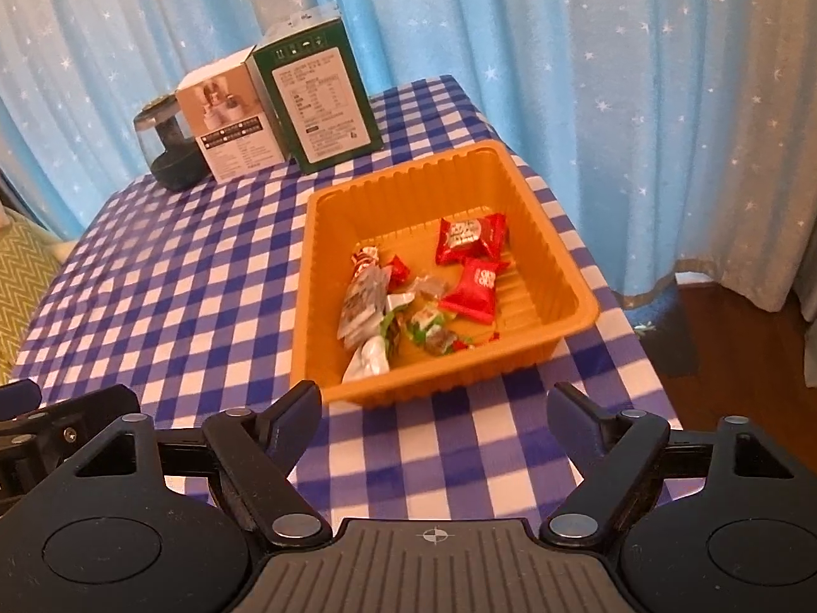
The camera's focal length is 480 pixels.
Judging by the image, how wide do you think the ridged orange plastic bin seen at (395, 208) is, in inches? approximately 8 in
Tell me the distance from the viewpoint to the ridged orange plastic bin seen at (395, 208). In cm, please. approximately 50 cm
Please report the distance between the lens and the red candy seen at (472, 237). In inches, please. approximately 17 in
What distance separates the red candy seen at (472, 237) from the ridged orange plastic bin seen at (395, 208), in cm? approximately 11 cm
